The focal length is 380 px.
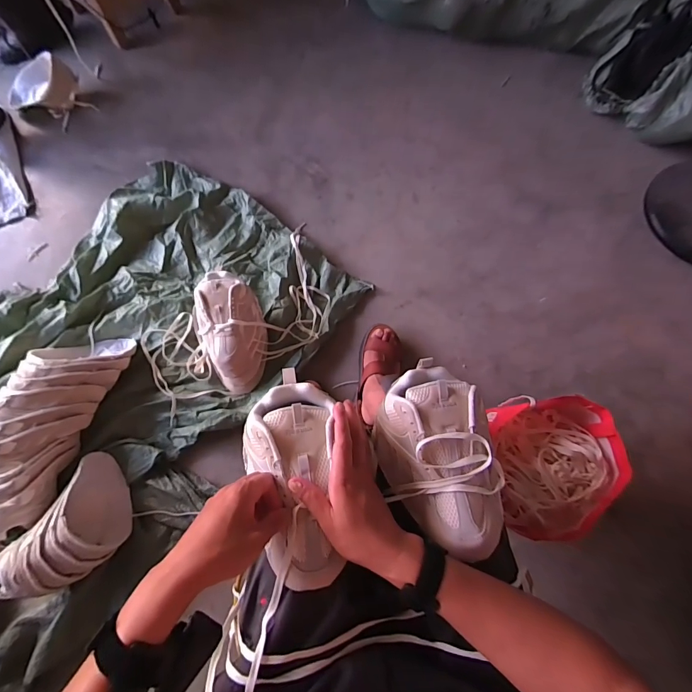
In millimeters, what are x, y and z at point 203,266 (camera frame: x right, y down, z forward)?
(-401, -221, 1057)

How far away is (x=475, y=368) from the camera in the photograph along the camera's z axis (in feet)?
3.411

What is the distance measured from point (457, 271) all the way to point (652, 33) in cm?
94.4

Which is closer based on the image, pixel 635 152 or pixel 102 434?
pixel 102 434

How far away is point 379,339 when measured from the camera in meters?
0.961

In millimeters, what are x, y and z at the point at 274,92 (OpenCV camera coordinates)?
(-235, -831, 1264)

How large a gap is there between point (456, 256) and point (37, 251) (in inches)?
47.62

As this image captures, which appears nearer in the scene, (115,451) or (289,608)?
(289,608)

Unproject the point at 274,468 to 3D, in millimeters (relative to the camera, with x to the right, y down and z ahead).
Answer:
(-81, 139, 420)

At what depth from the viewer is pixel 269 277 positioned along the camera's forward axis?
1050 mm

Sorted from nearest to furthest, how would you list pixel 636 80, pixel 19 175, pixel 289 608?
pixel 289 608 < pixel 19 175 < pixel 636 80

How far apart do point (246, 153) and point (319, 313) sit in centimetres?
60.2

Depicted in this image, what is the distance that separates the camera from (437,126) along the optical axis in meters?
1.288

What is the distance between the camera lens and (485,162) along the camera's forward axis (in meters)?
1.255

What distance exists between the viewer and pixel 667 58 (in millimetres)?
1149

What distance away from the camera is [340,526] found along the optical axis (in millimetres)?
379

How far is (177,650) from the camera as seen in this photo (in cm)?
31.2

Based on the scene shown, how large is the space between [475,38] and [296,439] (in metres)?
1.573

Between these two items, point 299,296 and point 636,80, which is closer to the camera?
point 299,296

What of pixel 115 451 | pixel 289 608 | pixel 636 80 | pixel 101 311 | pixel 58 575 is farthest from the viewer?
pixel 636 80

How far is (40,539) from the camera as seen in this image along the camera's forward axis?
2.310 feet

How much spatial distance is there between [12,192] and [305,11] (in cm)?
113.0

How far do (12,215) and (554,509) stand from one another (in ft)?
5.027
